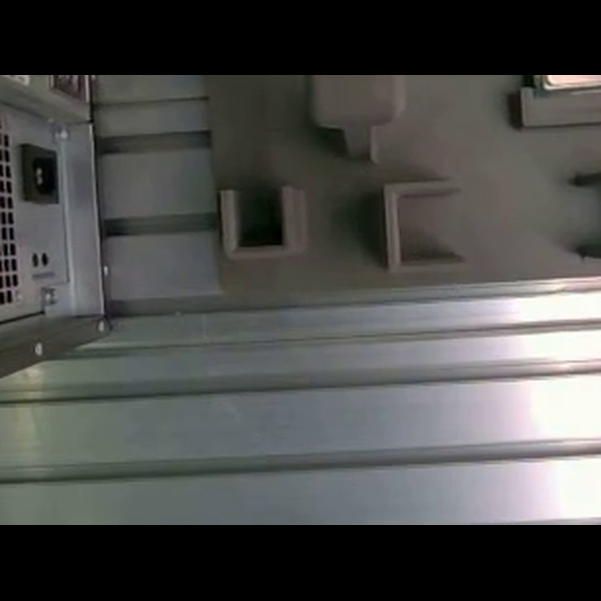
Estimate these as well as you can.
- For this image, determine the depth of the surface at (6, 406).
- 39.3 centimeters
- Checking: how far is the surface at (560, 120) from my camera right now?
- 34.4 centimeters
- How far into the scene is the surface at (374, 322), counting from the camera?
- 37.5 centimeters
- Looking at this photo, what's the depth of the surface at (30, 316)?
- 32.9 centimeters
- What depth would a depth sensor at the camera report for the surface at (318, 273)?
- 37.0 centimeters
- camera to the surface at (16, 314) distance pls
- 31.5 centimeters
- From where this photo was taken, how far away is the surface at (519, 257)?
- 36.1 centimeters
